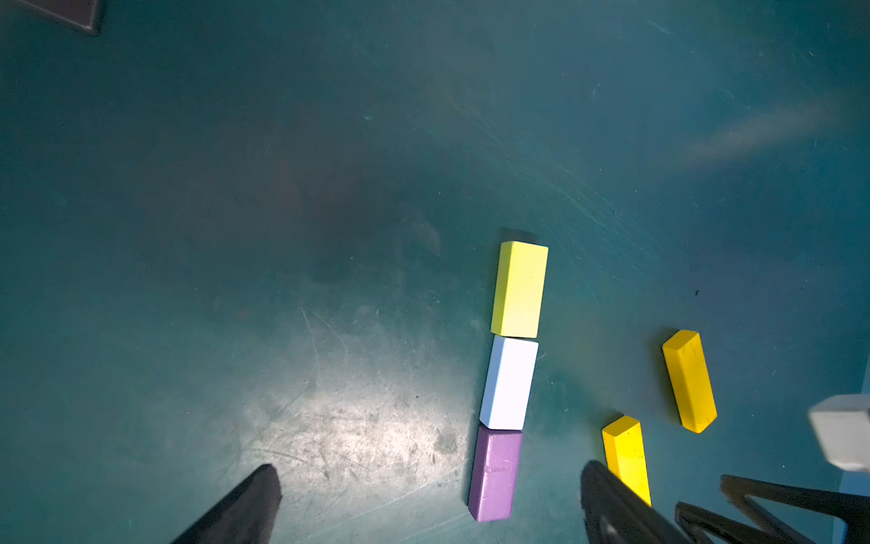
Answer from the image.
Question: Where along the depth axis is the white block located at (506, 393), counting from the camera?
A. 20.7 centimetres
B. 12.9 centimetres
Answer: A

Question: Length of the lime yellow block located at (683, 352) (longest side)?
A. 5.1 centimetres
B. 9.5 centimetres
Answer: B

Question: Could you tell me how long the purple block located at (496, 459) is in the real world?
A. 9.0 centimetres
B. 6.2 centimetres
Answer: B

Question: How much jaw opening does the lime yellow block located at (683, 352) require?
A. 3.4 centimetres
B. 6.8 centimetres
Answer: A

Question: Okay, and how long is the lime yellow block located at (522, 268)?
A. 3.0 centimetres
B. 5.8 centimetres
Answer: B

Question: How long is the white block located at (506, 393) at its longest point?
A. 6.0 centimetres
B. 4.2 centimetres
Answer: A

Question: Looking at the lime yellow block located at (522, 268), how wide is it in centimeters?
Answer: 3.2 centimetres

